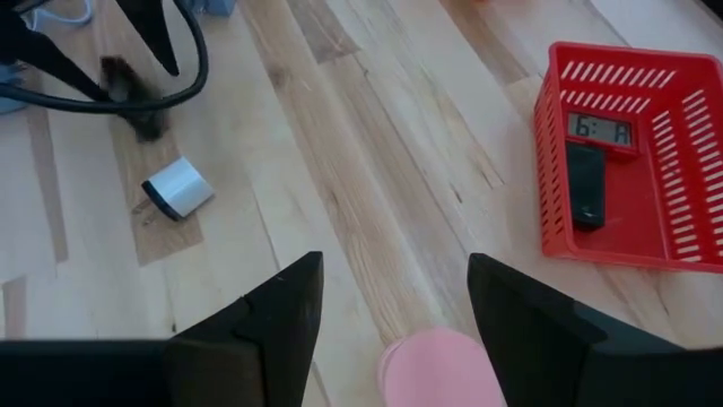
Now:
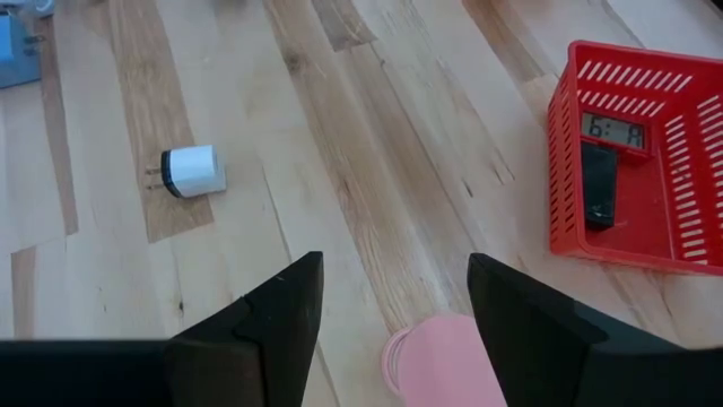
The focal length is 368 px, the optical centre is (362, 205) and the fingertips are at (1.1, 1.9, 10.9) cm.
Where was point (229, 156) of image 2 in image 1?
[216, 174]
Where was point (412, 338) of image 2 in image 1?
[406, 348]
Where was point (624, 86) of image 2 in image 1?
[608, 84]
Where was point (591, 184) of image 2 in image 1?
[578, 185]
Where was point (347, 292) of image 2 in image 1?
[340, 305]
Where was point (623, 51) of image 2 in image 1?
[604, 50]
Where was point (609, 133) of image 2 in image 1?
[596, 132]
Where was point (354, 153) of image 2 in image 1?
[340, 164]
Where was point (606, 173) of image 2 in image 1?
[593, 172]
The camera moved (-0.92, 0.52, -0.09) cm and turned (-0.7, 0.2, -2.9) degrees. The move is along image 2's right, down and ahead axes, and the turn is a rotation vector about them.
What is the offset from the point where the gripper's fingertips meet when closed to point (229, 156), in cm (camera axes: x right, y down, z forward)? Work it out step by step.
In image 1: (216, 174)
Lens distortion: small
Corrected for the turn = (216, 174) rotated by (0.7, -0.2, 2.9) degrees = (216, 162)
Parallax in x = 216 - 229 = -13 px
Pixels from centre = 216 - 362 = -146 px
Depth = (focal length · move right - pixels from centre · move ahead) / parallax = (368 · (-0.92) - (-146) · (-0.09)) / (-13) = (-338.56 - 13.14) / (-13) = -351.7 / (-13) = 27.1 cm
Right of the camera = (x - centre x) · depth / focal length = (229 - 362) · 27.1 / 368 = -9.8 cm
Down from the camera = (y - centre y) · depth / focal length = (156 - 205) · 27.1 / 368 = -3.6 cm
From the fingertips = (right, down, depth) - fingertips = (-9.8, -3.6, 27.1) - (1.1, 1.9, 10.9) = (-10.9, -5.5, 16.2) cm
Would the fingertips close on that exact spot? no
